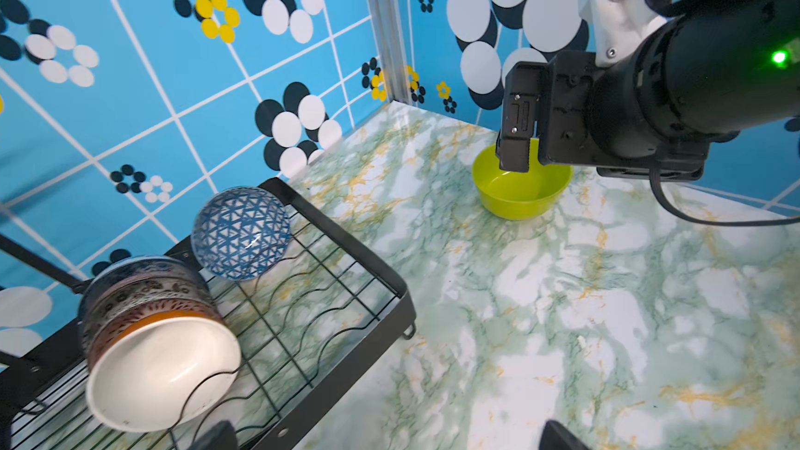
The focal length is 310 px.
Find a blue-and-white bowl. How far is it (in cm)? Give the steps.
Pixel: (241, 233)
Edge pixels: (200, 265), (280, 202)
Size in pixels = √((280 − 200)² + (265 − 202)²) = 102 px
Real size ≈ 11.9 cm
Depth = focal length × real size ÷ size in pixels = 310 × 11.9 ÷ 102 = 36.2 cm
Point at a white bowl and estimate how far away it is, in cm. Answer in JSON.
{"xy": [161, 375], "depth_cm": 32.3}
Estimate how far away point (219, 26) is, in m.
0.419
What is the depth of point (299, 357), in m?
0.347
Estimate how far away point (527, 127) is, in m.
0.219
